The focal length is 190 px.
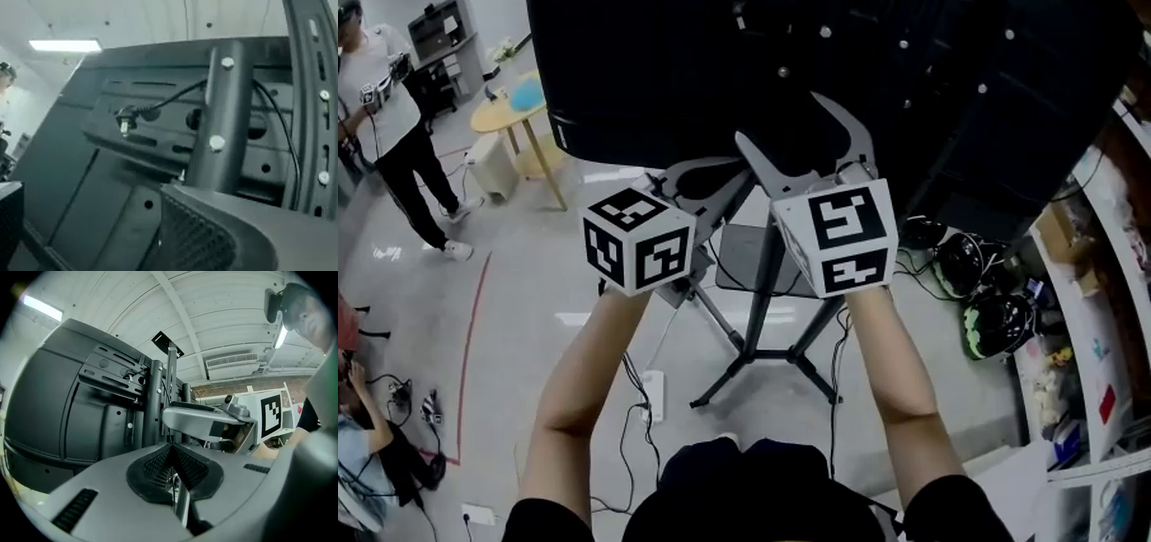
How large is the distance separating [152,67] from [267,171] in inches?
13.63

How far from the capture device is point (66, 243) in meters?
0.304

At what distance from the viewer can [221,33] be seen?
6.131 ft

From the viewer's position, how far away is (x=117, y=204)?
0.323 meters

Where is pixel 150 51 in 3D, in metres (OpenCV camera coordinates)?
(-0.041, -0.228, 0.506)

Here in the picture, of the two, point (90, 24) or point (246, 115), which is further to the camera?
point (90, 24)

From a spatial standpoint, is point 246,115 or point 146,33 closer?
point 246,115

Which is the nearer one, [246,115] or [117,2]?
[246,115]

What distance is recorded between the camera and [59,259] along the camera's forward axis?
0.290 meters

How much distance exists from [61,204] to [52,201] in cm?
2.7

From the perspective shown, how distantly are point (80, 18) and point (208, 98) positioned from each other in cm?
243.0

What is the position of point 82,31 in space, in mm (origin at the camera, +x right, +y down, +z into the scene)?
(-1094, -1385, 2136)

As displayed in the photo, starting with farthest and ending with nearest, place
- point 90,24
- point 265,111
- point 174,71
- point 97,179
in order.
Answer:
point 90,24 → point 174,71 → point 97,179 → point 265,111

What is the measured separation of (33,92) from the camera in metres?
3.673

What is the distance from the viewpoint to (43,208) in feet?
1.153

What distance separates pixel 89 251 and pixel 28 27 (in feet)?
10.744

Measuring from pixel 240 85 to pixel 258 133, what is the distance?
5.9cm

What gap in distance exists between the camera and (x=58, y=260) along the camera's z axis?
0.289 metres

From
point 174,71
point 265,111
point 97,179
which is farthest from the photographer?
point 174,71

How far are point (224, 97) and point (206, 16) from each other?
187.1cm

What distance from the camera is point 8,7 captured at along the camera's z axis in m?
1.702

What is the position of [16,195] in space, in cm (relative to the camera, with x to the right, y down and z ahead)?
(-7.6, 3.7, 8.2)

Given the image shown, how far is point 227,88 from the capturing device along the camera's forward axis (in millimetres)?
211
